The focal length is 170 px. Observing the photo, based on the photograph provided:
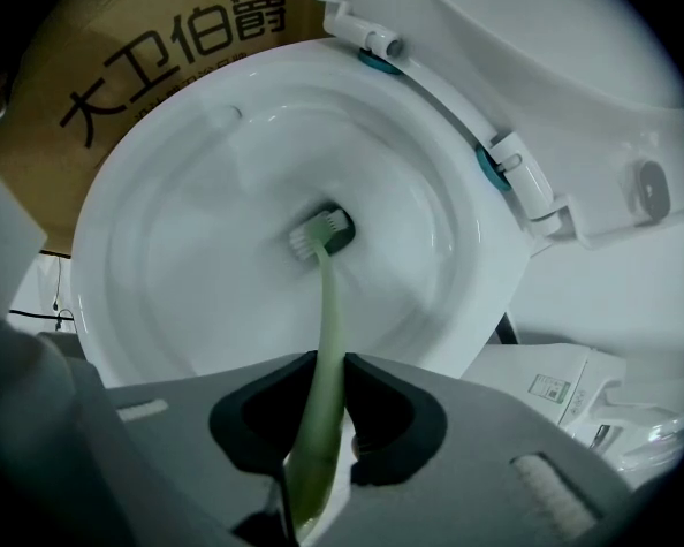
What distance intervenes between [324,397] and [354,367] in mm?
26

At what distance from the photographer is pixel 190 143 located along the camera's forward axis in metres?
0.121

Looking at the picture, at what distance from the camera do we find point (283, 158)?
8.04 inches

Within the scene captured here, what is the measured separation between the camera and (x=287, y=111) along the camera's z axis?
0.505 ft

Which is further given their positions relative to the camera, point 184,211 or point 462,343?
point 184,211

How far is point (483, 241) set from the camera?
0.119 meters

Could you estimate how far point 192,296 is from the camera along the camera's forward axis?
0.541 feet

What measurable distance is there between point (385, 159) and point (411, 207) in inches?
2.59

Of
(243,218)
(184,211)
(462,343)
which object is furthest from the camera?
(243,218)

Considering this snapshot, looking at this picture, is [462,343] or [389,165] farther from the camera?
[389,165]

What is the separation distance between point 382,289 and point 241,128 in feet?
0.854

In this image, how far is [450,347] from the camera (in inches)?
4.16

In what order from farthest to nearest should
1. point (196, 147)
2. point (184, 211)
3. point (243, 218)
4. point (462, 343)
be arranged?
point (243, 218), point (184, 211), point (196, 147), point (462, 343)

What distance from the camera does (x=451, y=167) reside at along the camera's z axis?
125 millimetres

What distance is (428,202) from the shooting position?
6.68 inches

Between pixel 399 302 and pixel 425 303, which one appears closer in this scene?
pixel 425 303

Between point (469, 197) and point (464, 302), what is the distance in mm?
87

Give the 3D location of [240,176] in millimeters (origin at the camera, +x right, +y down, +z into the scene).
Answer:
(-130, -125, 186)

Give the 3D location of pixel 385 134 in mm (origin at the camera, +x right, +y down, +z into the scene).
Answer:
(49, -151, 157)

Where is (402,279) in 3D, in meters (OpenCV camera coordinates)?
(0.071, 0.007, 0.200)

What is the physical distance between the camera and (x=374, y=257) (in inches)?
9.66

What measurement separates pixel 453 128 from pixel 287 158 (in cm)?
20.1

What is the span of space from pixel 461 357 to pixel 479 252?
0.265 ft
